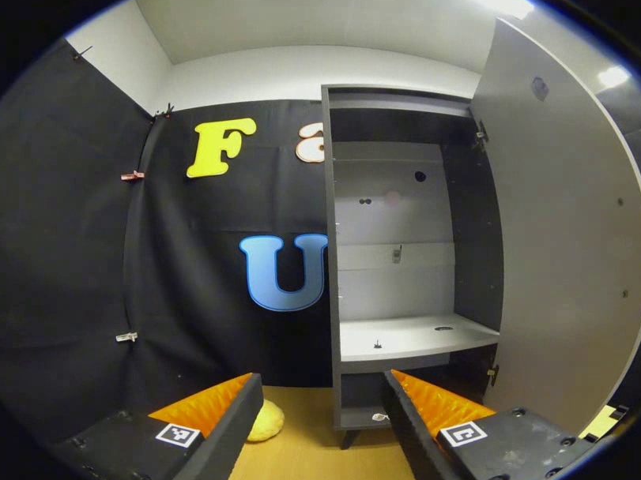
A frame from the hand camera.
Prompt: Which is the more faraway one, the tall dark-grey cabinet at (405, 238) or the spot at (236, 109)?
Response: spot at (236, 109)

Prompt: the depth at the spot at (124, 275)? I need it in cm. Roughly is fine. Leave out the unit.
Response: 70

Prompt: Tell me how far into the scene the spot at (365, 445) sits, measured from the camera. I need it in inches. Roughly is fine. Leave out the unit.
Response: 16

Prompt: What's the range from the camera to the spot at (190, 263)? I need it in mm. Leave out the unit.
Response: 797

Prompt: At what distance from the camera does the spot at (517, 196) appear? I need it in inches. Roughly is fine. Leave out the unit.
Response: 14

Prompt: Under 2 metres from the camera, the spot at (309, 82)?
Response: Yes.

